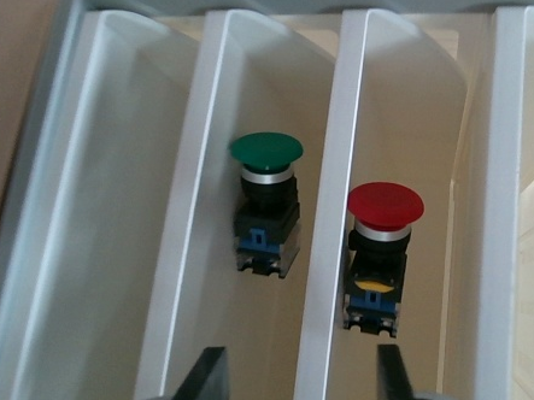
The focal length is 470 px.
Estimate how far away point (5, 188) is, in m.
0.214
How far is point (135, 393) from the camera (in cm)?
18.9
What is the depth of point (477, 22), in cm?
21.0
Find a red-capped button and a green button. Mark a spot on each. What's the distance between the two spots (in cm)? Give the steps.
Red-capped button: pixel (386, 206), depth: about 22.5 cm
Green button: pixel (269, 152), depth: about 24.5 cm
Gap across the image: about 6.5 cm
Depth gap = 24.5 - 22.5 = 2.0 cm
Total distance = sqrt(gap across the image^2 + depth gap^2) = sqrt(6.5^2 + 2.0^2) = 6.8 cm
